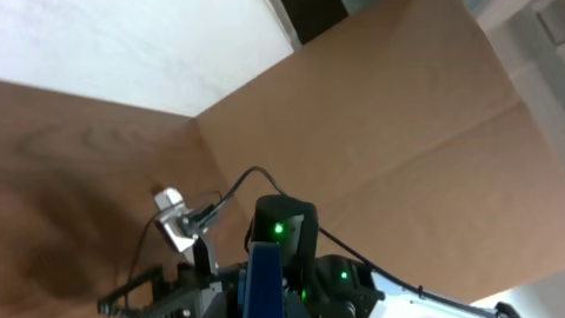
Q1. how far away is the surface at column 141, row 179 from the camera in this shot
(A) 55 inches
(B) 28 inches
A1. B

Q2. If you stretched a string from the surface at column 132, row 107 straight to the surface at column 377, row 197, how long would it be?
(A) 167 inches
(B) 26 inches
(C) 89 inches
(D) 48 inches
A2. B

Q3. From where this photo was taken, how far away is the surface at column 132, row 107?
(A) 21 inches
(B) 32 inches
(C) 14 inches
A3. B

Q4. In the actual world, the surface at column 244, row 35 is how far from the surface at column 141, row 179?
(A) 7 inches
(B) 10 inches
(C) 14 inches
A4. C

Q5. Next, the distance between the surface at column 137, row 179 and the surface at column 366, row 46.
(A) 12 inches
(B) 26 inches
A5. B

Q6. How far away from the viewer does the surface at column 366, row 46 sit?
(A) 23 inches
(B) 40 inches
A6. B

Q7. what depth is the surface at column 137, row 179 at
(A) 27 inches
(B) 39 inches
(C) 19 inches
A7. A

Q8. I'd like the distance from the camera to the surface at column 244, row 35.
(A) 19 inches
(B) 31 inches
A8. B

